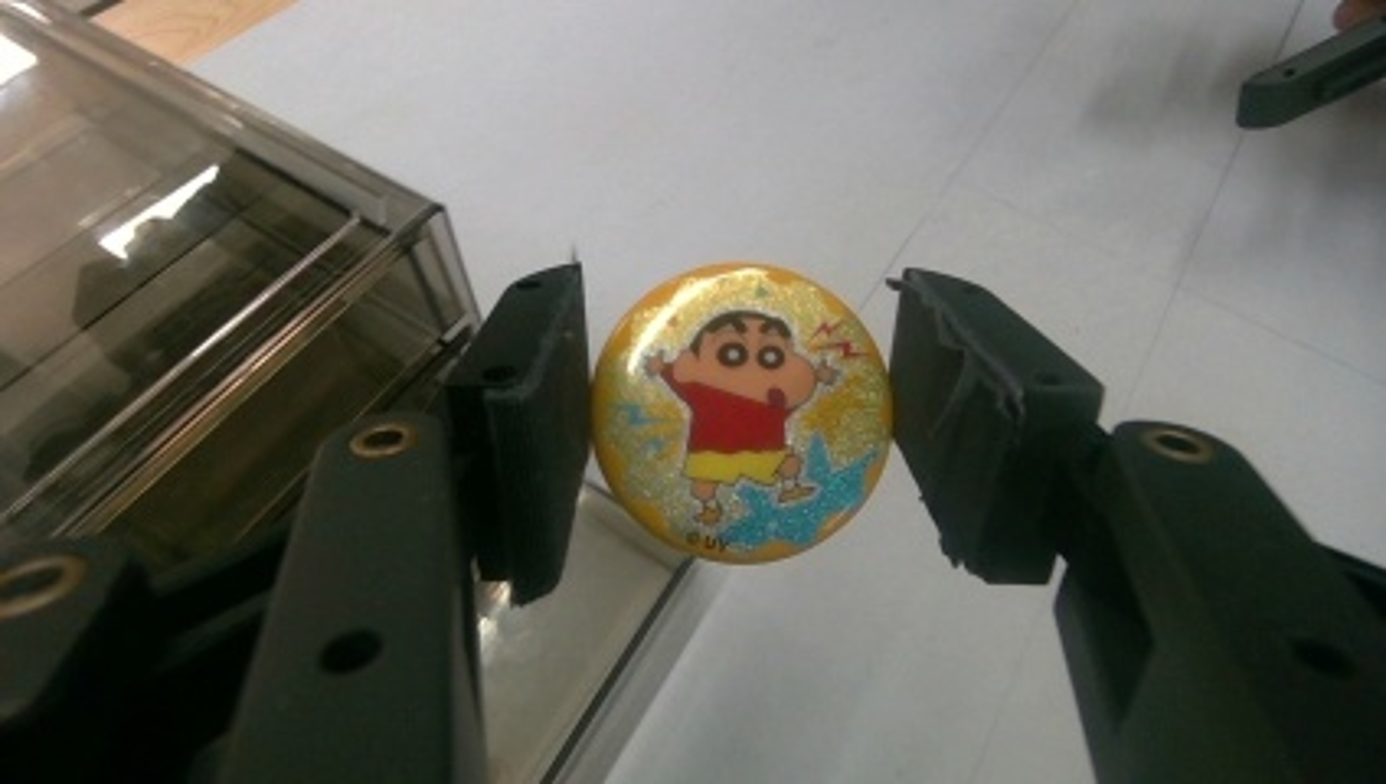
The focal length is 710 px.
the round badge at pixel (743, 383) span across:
3.9cm
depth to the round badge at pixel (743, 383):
9.2cm
